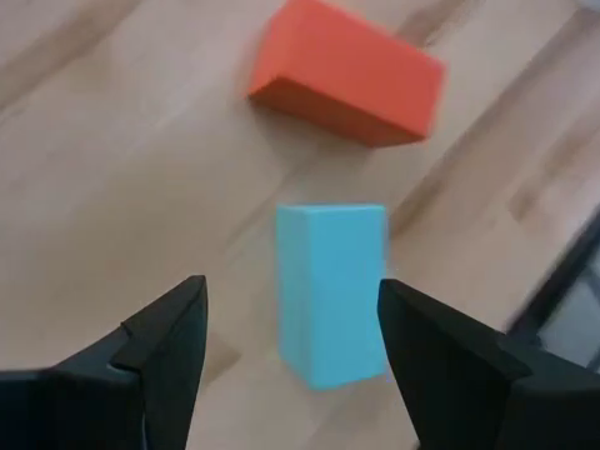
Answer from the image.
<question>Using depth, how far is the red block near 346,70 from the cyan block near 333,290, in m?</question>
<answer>Approx. 0.072 m</answer>
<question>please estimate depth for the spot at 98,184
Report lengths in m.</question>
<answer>Approx. 0.130 m</answer>
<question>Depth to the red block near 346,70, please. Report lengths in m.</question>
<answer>Approx. 0.133 m</answer>
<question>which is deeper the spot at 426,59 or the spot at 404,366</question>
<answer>The spot at 426,59</answer>
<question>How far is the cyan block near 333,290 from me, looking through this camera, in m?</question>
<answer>Approx. 0.136 m</answer>
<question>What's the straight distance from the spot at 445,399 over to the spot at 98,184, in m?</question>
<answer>Approx. 0.118 m</answer>
